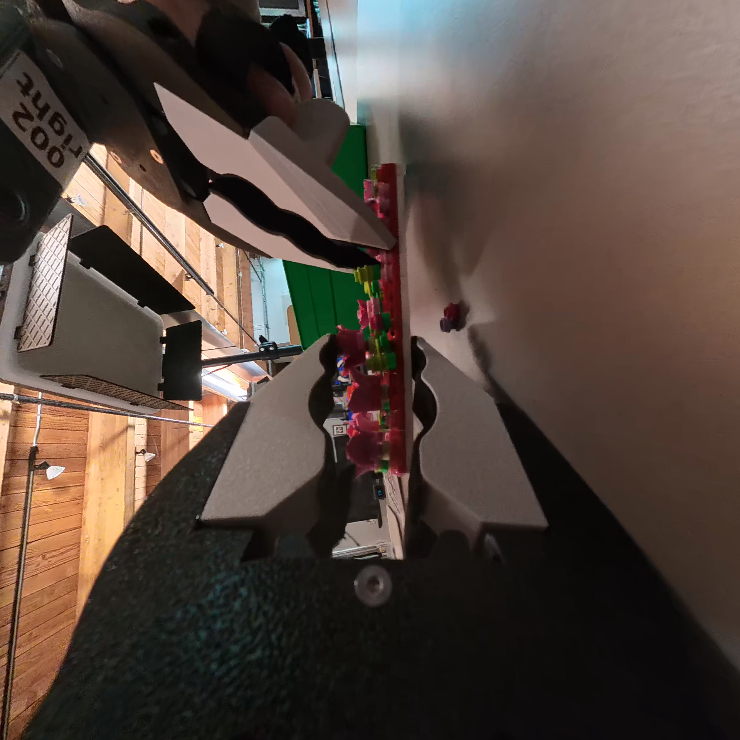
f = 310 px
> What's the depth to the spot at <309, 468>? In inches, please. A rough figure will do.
3 inches
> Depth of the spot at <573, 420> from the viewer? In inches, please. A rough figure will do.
3 inches
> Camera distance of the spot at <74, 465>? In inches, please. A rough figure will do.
116 inches
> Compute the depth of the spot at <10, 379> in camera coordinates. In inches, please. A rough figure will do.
14 inches
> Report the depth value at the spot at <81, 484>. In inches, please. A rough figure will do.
117 inches
